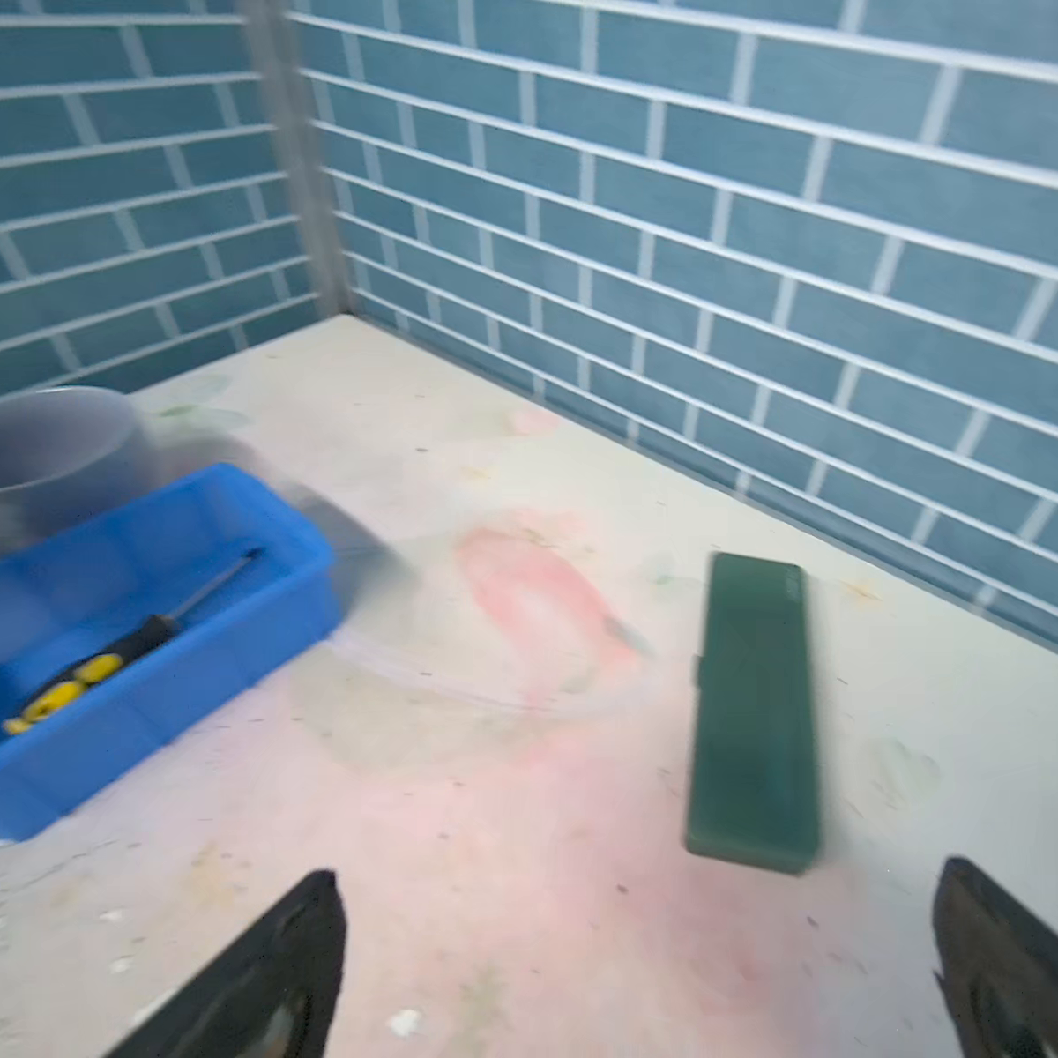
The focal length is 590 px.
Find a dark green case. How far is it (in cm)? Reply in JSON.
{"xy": [752, 813], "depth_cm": 31.3}
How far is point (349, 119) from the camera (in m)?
0.613
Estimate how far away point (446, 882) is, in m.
0.300
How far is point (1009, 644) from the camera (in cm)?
45.0
